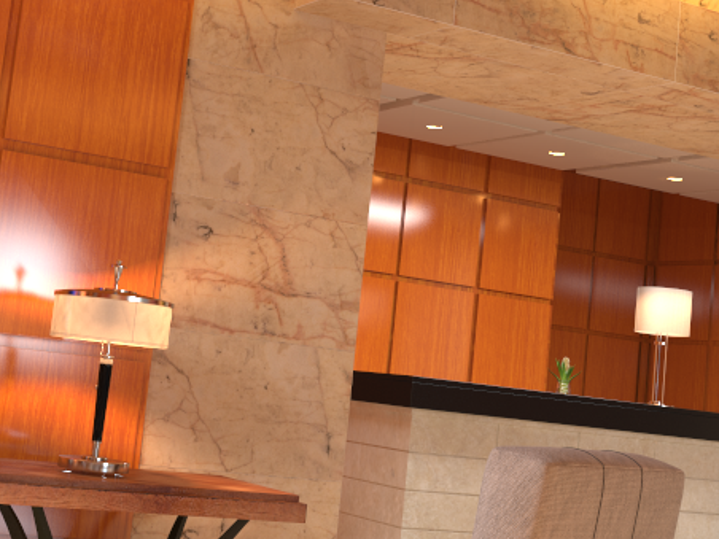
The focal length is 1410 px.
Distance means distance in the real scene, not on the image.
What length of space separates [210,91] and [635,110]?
2.80m

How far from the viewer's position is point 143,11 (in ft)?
19.8

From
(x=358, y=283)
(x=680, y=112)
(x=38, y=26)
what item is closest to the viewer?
(x=38, y=26)

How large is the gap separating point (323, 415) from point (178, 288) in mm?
937

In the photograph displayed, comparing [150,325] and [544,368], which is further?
[544,368]

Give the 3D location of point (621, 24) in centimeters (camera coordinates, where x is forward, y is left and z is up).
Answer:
(707, -129, 122)

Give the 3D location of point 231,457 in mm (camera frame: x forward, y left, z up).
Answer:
(6283, 570, -830)

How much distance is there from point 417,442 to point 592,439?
1.37 metres

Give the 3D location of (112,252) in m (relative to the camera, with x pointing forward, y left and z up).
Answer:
(5.95, 1.05, 0.07)

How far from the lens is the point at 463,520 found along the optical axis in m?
8.91

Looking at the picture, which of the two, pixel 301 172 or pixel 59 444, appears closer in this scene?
pixel 59 444

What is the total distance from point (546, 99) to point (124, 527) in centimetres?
347

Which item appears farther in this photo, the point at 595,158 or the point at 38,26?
the point at 595,158

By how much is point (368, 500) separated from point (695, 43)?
351 cm

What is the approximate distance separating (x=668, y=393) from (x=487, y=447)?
239 inches

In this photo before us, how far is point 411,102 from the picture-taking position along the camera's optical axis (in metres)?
9.41

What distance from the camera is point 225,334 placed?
6.28 m

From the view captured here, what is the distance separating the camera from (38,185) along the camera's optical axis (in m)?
5.78

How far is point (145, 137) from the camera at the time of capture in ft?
19.8

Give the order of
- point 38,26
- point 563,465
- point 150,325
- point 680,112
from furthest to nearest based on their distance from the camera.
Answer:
point 680,112
point 38,26
point 150,325
point 563,465

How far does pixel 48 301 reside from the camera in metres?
5.79

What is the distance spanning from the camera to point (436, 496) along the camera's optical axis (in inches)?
347

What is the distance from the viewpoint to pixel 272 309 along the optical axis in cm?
641
